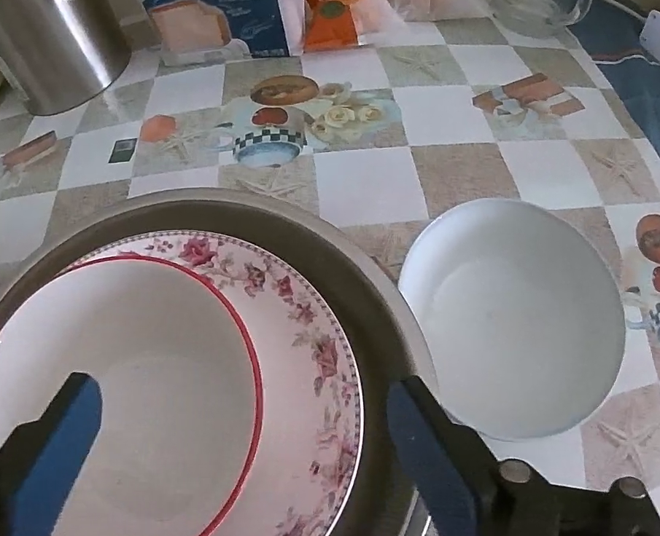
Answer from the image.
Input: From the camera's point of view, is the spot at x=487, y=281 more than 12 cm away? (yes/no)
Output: Yes.
